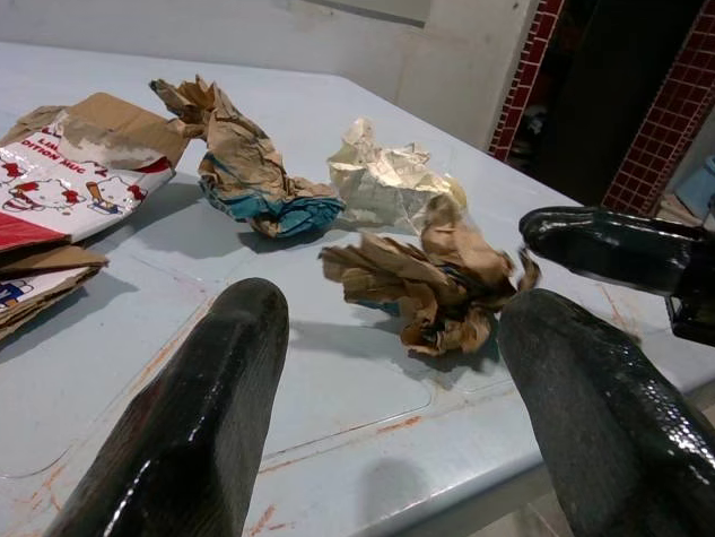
Guess how far the point at [350, 183] is from the lens. (Unit: inches) Answer: about 11.7 in
Guess how far the point at [23, 396] is from the lens. (Unit: inches) Answer: about 6.1 in
Guess how far the point at [453, 231] is from the lens. (Unit: inches) Answer: about 8.6 in
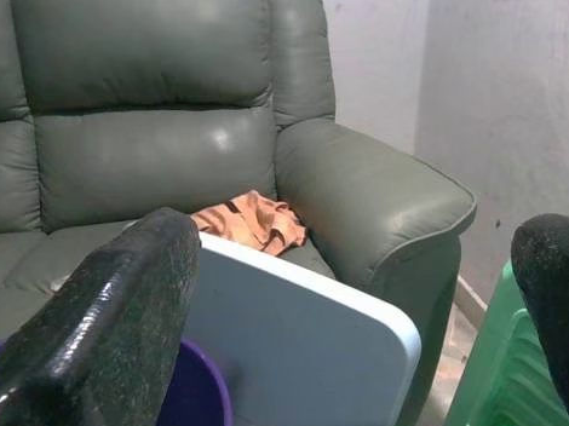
Guess how far the point at [292, 239] is from the lens. (Unit: inches) Answer: about 35.8 in
Guess how far the point at [355, 375] is from the lens. (Unit: inches) Answer: about 17.2 in
Guess how far the point at [139, 363] is from the lens. (Unit: inches) Answer: about 2.9 in
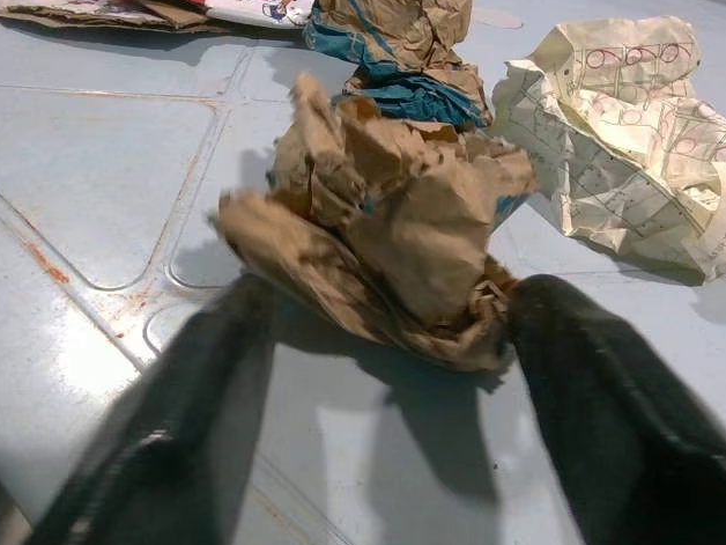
Guess how far the point at [272, 130] is from the lens. (Unit: inches) Answer: about 7.6 in
Guess how far the point at [358, 413] is from the lens. (Unit: inches) Answer: about 4.3 in
Guess how far the point at [716, 250] is from the lens. (Unit: inches) Answer: about 5.9 in
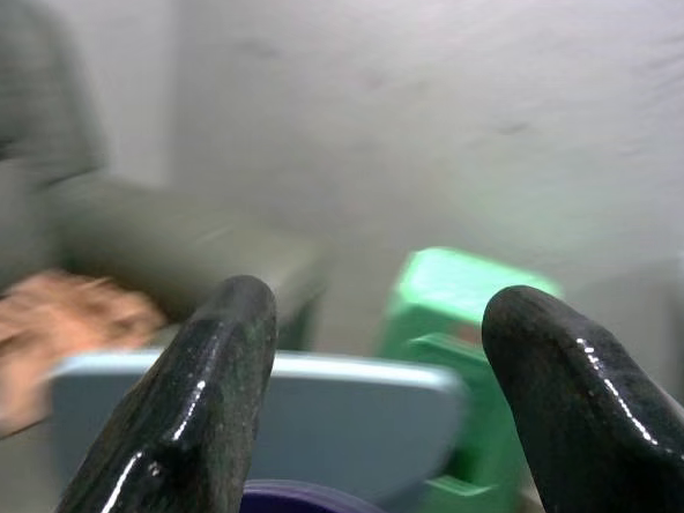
Guess how far the point at [125, 328] is from the lens. (Unit: inches) Answer: about 30.3 in
Guess how far the point at [160, 327] is from the lens. (Unit: inches) Answer: about 31.1 in
Guess how far the point at [111, 309] is from the lens. (Unit: inches) Answer: about 30.9 in
